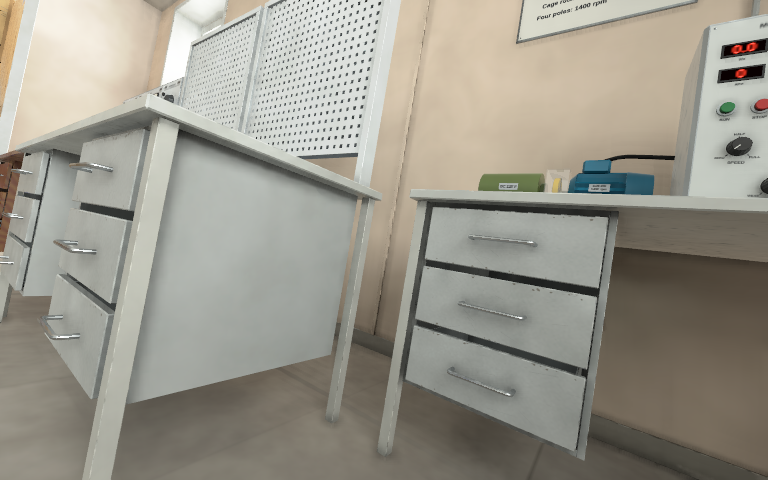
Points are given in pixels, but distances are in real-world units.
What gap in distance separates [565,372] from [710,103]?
663 mm

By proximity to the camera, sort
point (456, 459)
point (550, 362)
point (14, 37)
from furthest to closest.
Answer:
point (14, 37)
point (550, 362)
point (456, 459)

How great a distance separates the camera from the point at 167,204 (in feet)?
1.874

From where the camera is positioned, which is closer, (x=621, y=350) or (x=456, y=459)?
(x=456, y=459)

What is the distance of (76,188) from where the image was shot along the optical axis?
2.454 ft

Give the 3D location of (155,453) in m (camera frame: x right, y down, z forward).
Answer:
(-0.519, 0.485, 0.723)

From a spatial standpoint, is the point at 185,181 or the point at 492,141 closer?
the point at 185,181

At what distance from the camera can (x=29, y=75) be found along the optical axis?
3.448 m

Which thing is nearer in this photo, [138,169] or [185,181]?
[138,169]

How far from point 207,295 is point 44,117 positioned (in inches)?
187.60

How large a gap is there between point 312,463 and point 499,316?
0.575 metres

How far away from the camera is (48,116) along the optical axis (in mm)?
3596

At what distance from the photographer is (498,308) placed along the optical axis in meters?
0.726

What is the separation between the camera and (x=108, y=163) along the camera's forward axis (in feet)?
2.071

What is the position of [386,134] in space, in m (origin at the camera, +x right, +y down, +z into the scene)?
(0.015, -0.620, 1.867)

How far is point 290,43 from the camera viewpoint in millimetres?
1230

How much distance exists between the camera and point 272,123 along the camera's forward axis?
4.040 feet

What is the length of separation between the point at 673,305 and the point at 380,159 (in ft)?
4.769

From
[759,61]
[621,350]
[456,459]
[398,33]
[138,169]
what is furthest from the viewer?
[398,33]

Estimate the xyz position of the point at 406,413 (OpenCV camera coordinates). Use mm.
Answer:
(78, 599, 1097)

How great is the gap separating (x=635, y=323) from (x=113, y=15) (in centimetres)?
595.2

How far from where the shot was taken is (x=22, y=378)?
92.7 centimetres

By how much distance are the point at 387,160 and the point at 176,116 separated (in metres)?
1.389
